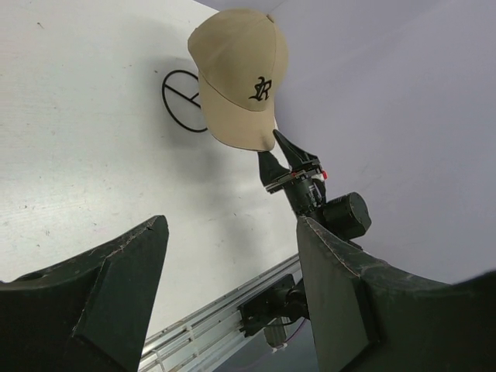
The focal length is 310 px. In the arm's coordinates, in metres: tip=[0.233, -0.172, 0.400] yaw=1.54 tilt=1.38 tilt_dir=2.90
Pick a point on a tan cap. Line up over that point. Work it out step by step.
Tan cap: pixel (238, 48)
Where the gripper would land: (23, 279)
Offset right in the image ≈ 0.156 m
Offset up in the image ≈ 0.358 m
Image right, in the arm's axes = (cos(yaw), sin(yaw)) = (cos(1.54), sin(1.54)) = (0.031, 1.000)
Image up, in the arm's axes = (-sin(yaw), cos(yaw)) = (-1.000, 0.031)
Move = offset right × image right + offset up × image up = 0.156 × (0.031, 1.000) + 0.358 × (-1.000, 0.031) = (-0.353, 0.167) m
Goal = tip + move = (0.233, -0.172) + (-0.353, 0.167) = (-0.120, -0.005) m
Distance to move = √((-0.353)² + 0.167²) = 0.391 m
Lined up already (within 0.02 m)? 0.391 ≥ 0.02, so no
